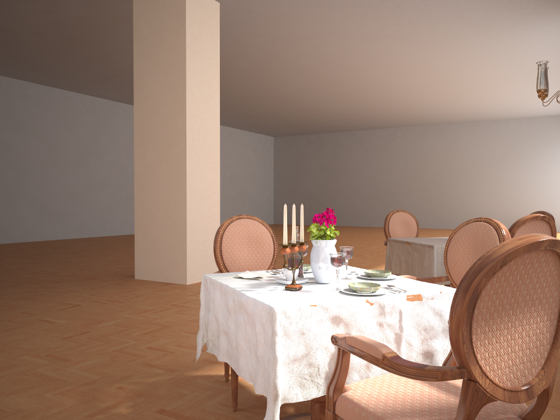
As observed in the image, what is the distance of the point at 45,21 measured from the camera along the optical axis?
8.06m

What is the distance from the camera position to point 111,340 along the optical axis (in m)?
3.52

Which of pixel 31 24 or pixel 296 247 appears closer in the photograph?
pixel 296 247

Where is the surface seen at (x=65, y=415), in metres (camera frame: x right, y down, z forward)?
(-1.01, 0.94, 2.28)

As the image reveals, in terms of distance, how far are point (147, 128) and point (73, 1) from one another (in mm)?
2738

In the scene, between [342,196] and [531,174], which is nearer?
[531,174]

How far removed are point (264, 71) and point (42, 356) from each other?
29.9 feet

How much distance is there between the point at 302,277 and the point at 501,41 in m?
8.77

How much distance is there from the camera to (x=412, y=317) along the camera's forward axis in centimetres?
174

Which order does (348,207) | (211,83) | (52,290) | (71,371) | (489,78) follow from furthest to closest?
1. (348,207)
2. (489,78)
3. (211,83)
4. (52,290)
5. (71,371)

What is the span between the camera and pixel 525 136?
17.0 m

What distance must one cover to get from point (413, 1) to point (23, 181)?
9926 mm

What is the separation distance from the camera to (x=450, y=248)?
8.29 ft

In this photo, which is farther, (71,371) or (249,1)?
(249,1)

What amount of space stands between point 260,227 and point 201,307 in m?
0.79

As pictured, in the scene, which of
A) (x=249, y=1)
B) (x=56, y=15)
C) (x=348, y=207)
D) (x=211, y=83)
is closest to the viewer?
(x=211, y=83)

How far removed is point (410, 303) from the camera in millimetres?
1735

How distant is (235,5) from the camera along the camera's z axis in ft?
24.2

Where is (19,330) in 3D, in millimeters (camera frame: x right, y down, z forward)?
(-2030, 895, 3785)

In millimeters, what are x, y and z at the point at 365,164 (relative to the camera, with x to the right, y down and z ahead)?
(3522, -2113, 20084)

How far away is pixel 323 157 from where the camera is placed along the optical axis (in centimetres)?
2103

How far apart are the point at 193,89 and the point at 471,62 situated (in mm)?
6980

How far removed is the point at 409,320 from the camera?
1.74 meters
